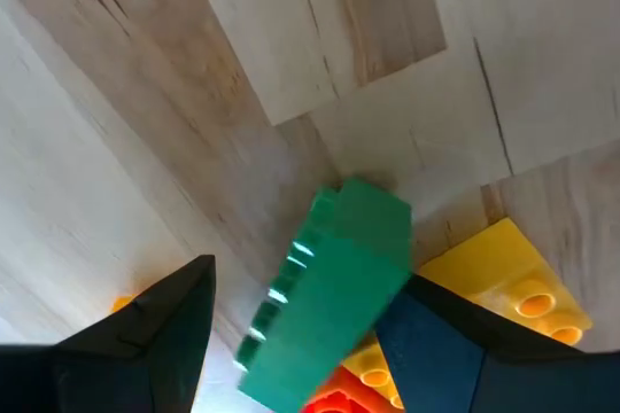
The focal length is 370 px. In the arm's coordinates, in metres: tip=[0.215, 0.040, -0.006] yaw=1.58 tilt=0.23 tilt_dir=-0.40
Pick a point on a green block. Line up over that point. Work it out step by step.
Green block: at (335, 293)
Going straight down, the gripper lands at: (297, 275)
Gap right in the picture ~ 0.009 m
Gap up in the picture ~ 0.012 m (as if seen from straight overhead; perspective puts the point's pixel below the landing spot)
Picture right, in the arm's axes = (cos(yaw), sin(yaw)) = (cos(1.58), sin(1.58)) = (-0.009, 1.000)
Picture up, in the arm's axes = (-sin(yaw), cos(yaw)) = (-1.000, -0.009)
Move = gap right * picture right + gap up * picture up = 0.009 * (-0.009, 1.000) + 0.012 * (-1.000, -0.009) = (-0.012, 0.009) m
Goal = tip + move = (0.215, 0.040) + (-0.012, 0.009) = (0.203, 0.049) m
Distance to move = sqrt((-0.012)**2 + 0.009**2) = 0.015 m
Lined up before the move (within 0.02 m)? 0.015 < 0.02, so yes
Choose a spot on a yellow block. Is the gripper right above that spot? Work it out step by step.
Yellow block: at (508, 281)
Going straight down, the gripper lands at: (297, 275)
Gap right in the picture ~ 0.056 m
Gap up in the picture ~ 0.006 m
Picture right, in the arm's axes = (cos(yaw), sin(yaw)) = (cos(1.58), sin(1.58)) = (-0.009, 1.000)
Picture up, in the arm's axes = (-sin(yaw), cos(yaw)) = (-1.000, -0.009)
Move = gap right * picture right + gap up * picture up = 0.056 * (-0.009, 1.000) + 0.006 * (-1.000, -0.009) = (-0.007, 0.056) m
Goal = tip + move = (0.215, 0.040) + (-0.007, 0.056) = (0.208, 0.096) m
Distance to move = sqrt((-0.007)**2 + 0.056**2) = 0.056 m
Lined up (within 0.02 m)? 0.056 >= 0.02, so no
